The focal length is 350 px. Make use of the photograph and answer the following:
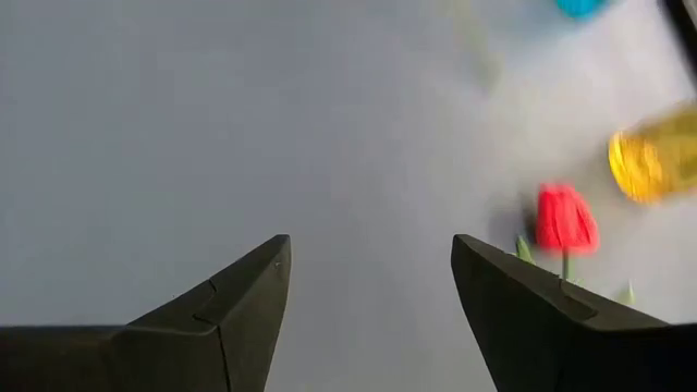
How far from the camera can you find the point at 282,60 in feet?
0.715

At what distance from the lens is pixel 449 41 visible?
27.7 centimetres

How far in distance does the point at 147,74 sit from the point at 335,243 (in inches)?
5.30

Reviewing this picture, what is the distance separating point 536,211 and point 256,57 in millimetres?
214

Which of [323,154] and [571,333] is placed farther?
[323,154]

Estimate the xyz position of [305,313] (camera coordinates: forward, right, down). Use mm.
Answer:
(175, -20, 60)

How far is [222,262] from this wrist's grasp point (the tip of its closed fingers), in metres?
0.094

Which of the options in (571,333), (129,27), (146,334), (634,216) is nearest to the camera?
(146,334)

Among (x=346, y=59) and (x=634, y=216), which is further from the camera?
(x=634, y=216)

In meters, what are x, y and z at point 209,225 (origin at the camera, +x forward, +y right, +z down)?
(0.173, -0.067, 0.016)

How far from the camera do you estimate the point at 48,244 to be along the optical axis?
14.9 cm

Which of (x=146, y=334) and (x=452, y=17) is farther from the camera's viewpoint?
(x=452, y=17)

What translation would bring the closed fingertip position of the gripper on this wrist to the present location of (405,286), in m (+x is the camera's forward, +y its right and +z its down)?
(0.088, 0.023, 0.034)

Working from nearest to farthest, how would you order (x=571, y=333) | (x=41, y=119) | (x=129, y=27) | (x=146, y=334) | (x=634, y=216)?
(x=146, y=334) < (x=571, y=333) < (x=41, y=119) < (x=129, y=27) < (x=634, y=216)

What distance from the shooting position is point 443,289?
0.672ft

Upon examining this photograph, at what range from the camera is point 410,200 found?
0.216 metres

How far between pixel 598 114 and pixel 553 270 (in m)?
0.166

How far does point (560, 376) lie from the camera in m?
0.065

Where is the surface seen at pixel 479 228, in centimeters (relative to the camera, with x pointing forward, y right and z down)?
(22.8, 8.6, 2.3)

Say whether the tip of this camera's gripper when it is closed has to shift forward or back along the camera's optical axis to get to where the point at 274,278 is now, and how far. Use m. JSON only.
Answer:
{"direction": "back", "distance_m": 0.022}

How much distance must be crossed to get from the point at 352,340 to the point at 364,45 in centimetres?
18.9

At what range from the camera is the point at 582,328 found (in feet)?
0.195

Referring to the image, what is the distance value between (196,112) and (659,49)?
47.9cm

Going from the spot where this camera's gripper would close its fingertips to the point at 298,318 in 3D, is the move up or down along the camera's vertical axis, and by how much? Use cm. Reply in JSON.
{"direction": "down", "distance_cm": 4.3}

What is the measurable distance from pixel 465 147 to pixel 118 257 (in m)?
0.213

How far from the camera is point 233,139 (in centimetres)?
19.1

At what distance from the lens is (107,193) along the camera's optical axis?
0.535 ft
